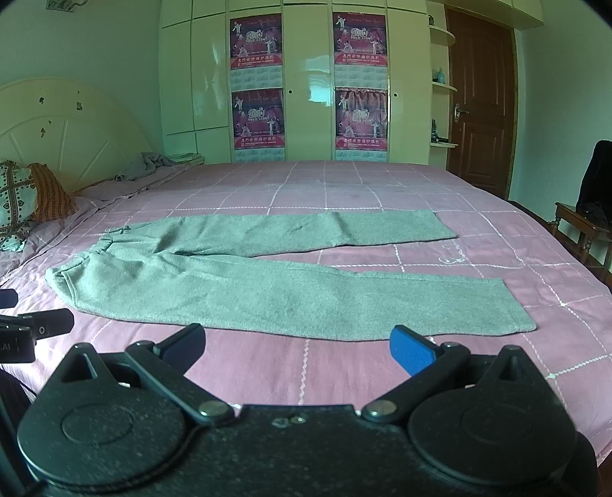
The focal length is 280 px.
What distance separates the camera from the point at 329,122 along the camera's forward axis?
5.964ft

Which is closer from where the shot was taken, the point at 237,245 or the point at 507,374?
the point at 507,374

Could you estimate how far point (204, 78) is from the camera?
5.296 feet

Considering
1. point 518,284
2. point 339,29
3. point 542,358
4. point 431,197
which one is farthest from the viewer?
point 339,29

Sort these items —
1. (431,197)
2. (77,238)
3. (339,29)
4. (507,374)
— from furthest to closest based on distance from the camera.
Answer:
(339,29), (431,197), (77,238), (507,374)

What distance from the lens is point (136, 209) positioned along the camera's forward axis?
811mm

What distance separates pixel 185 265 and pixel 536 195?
3095 mm

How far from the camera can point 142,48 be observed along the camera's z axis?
4.169 ft

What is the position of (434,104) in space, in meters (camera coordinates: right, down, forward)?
(1.085, -1.329, 1.944)

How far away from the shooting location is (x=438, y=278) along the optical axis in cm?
42.7

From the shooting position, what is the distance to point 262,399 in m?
0.252

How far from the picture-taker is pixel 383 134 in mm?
1867

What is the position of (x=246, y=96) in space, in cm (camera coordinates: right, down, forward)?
(-40.0, -115.9, 170.4)

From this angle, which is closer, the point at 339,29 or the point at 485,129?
the point at 339,29

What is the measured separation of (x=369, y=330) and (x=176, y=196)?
0.833 metres

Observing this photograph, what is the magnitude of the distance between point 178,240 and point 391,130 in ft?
5.978

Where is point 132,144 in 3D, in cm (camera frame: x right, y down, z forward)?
(-104.2, -72.4, 139.4)

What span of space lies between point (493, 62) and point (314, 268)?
3.077 meters

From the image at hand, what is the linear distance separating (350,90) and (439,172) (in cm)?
98.9

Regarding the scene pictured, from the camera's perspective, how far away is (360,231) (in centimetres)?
60.1

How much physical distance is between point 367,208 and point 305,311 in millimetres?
447

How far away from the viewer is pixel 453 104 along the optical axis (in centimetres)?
205.0

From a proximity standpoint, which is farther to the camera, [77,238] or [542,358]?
[77,238]
